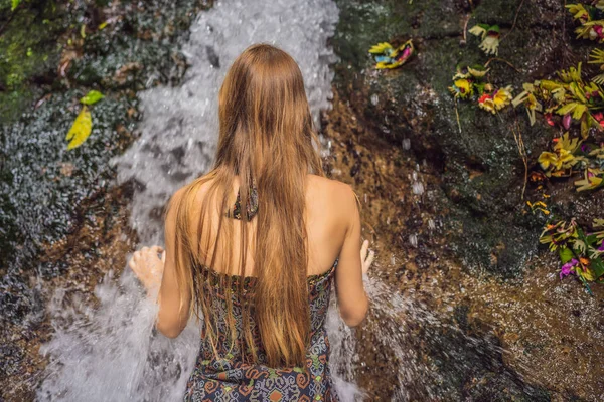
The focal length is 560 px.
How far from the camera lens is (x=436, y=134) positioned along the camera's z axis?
3338mm

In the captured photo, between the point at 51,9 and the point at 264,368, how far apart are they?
11.5 ft

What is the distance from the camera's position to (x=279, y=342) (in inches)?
78.4

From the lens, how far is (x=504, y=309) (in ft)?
9.61

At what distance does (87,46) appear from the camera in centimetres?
407

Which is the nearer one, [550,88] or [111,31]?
[550,88]

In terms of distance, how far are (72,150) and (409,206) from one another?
7.37ft

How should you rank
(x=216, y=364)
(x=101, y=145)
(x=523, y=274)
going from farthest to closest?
(x=101, y=145), (x=523, y=274), (x=216, y=364)

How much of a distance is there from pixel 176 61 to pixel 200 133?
601mm

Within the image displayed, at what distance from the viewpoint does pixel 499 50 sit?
3346 mm

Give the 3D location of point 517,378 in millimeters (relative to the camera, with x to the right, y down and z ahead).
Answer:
(1018, 838, 2639)

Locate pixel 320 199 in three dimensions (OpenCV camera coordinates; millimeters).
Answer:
(64, -5, 1911)

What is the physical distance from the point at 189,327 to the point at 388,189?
4.79 ft

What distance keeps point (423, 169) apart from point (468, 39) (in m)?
0.85

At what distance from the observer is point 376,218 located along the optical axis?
11.3ft

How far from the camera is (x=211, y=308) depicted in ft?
6.72

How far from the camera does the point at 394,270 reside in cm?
327

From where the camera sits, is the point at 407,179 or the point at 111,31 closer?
the point at 407,179

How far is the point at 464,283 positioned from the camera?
310cm

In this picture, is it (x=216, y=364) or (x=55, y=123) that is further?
(x=55, y=123)

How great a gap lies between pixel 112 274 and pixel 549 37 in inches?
118

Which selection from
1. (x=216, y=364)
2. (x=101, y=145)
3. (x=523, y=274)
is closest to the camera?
(x=216, y=364)

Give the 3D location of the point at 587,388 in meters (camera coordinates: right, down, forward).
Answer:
(1.31, 0.86, 2.56)
